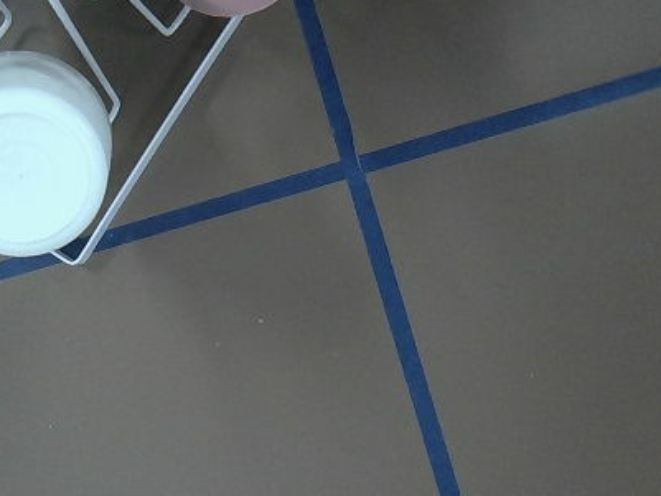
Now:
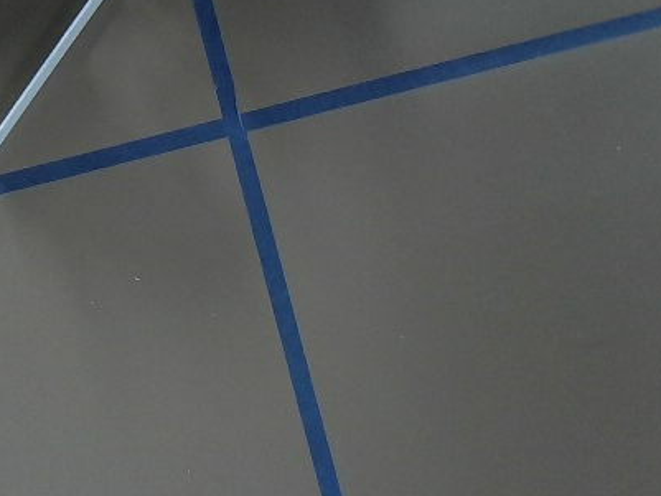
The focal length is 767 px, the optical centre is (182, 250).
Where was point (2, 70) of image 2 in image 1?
[127, 123]
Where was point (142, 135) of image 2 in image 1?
[262, 181]
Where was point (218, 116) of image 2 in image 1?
[336, 159]
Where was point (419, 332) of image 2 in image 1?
[549, 369]
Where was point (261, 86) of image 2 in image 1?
[378, 127]
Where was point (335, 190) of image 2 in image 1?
[457, 228]
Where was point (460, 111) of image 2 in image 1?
[587, 144]
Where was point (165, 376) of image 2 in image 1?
[291, 415]
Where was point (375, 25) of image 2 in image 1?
[494, 61]
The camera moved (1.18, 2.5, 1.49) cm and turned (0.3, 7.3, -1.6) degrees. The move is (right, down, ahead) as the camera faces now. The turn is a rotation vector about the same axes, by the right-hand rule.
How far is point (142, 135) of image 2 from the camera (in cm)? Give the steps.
Same point in image 1: (262, 181)
Lens distortion: small
Corrected for the turn = (262, 181) rotated by (-0.3, -7.3, 1.6) degrees = (166, 186)
Shift in y = 186 - 135 = 51 px
Pixels from centre = 186 - 250 = -64 px
Depth = (focal length * move down - pixels from centre * move ahead) / shift = (767 * 2.5 - (-64) * 1.49) / 51 = (1917.5 - (-95.36)) / 51 = 2012.86 / 51 = 39.5 cm
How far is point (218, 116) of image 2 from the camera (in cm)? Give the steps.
Same point in image 1: (336, 159)
Lens distortion: small
Corrected for the turn = (336, 159) rotated by (-0.3, -7.3, 1.6) degrees = (239, 168)
Shift in y = 168 - 116 = 52 px
Pixels from centre = 168 - 250 = -82 px
Depth = (focal length * move down - pixels from centre * move ahead) / shift = (767 * 2.5 - (-82) * 1.49) / 52 = (1917.5 - (-122.18)) / 52 = 2039.68 / 52 = 39.2 cm
